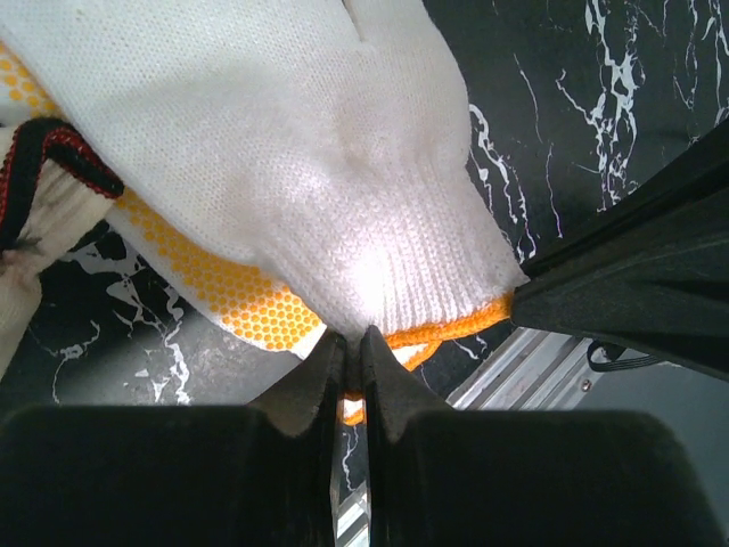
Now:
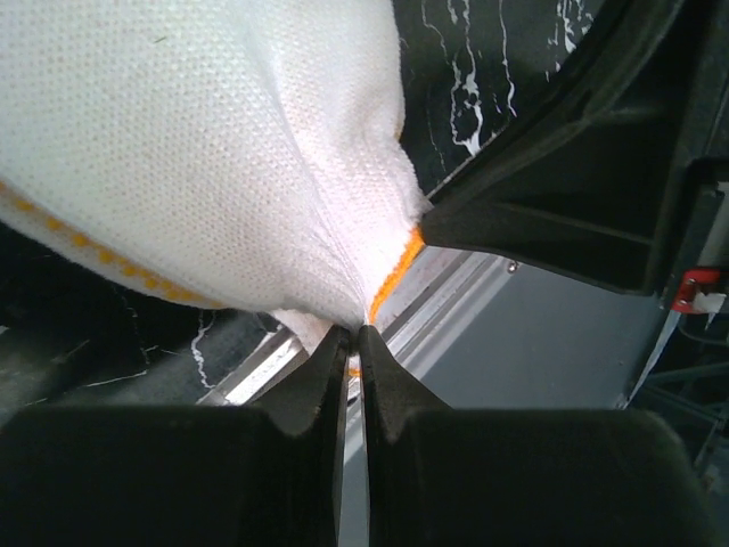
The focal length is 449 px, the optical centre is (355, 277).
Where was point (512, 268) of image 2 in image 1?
[585, 387]
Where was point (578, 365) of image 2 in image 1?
hidden
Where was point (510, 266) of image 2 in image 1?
[584, 385]
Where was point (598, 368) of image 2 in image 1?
[708, 473]
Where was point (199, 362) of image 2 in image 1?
[346, 473]
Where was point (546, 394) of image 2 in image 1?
hidden
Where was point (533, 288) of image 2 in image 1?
[612, 401]
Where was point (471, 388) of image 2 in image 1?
hidden
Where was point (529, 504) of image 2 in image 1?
on the gripper
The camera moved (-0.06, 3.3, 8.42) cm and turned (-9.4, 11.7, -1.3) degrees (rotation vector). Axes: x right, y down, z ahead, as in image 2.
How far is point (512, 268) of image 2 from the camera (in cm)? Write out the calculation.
Match in image 1: (585, 387)
Lens distortion: small
With the camera's turn undone = (585, 387) rotated by (9.4, -11.7, 1.3) degrees = (473, 309)
Disparity in y = 309 - 268 = 41 px
Pixels from centre = 309 - 277 = 32 px
Depth = (focal length * move down - pixels from centre * move ahead) / disparity = (449 * 3.3 - 32 * 8.42) / 41 = (1481.7 - 269.44) / 41 = 1212.26 / 41 = 29.6 cm
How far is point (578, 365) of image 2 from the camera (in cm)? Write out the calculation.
Match in image 1: hidden, so can't triangulate
Estimated depth: about 45.4 cm
